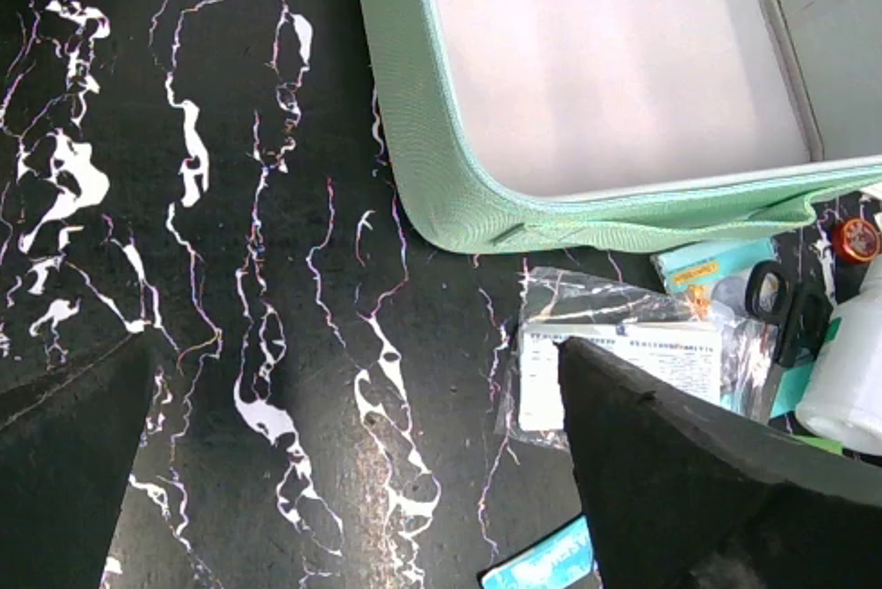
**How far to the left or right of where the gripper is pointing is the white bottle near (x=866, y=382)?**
Estimate: 24.3 cm to the right.

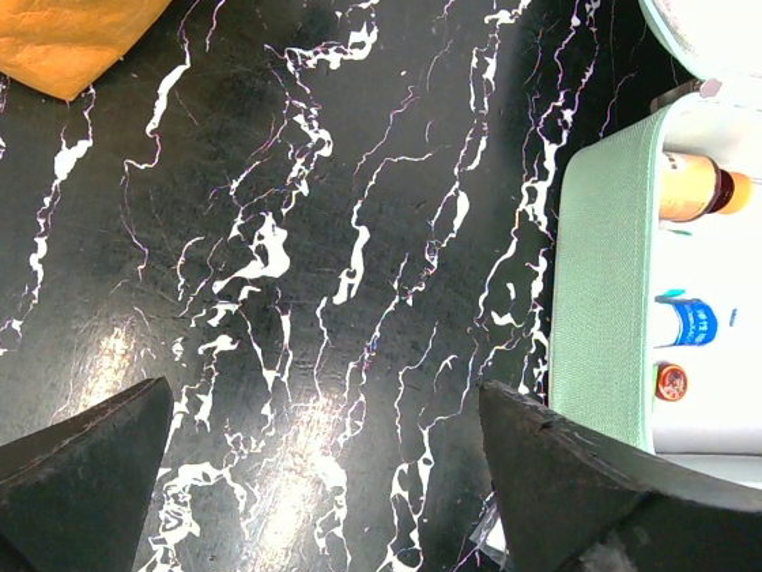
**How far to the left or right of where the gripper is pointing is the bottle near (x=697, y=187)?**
Estimate: 23.3 cm to the right.

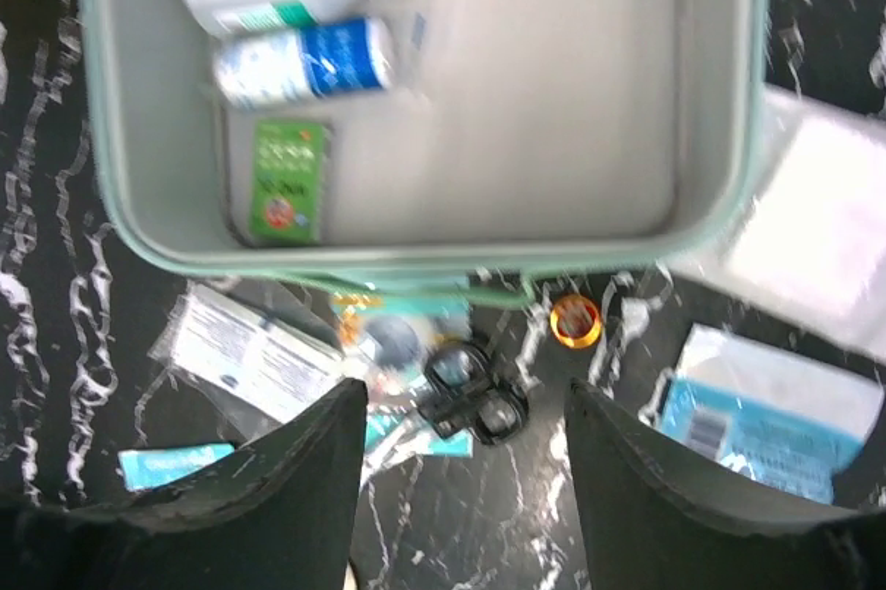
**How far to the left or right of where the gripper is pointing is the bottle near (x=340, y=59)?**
Estimate: 5.9 cm to the left.

